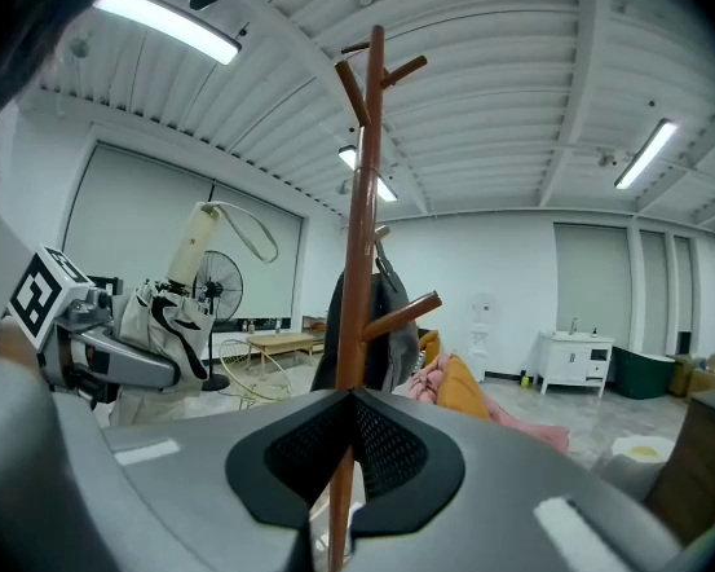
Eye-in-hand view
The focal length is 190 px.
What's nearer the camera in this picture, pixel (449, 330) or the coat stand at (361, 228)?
The coat stand at (361, 228).
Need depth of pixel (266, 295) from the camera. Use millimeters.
2995 millimeters.
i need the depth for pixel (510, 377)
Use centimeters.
225.3 centimeters.
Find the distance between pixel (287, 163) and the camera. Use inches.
94.2 inches.
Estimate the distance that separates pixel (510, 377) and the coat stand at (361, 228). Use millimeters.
3316 millimeters.
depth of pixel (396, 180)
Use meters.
2.645 meters.
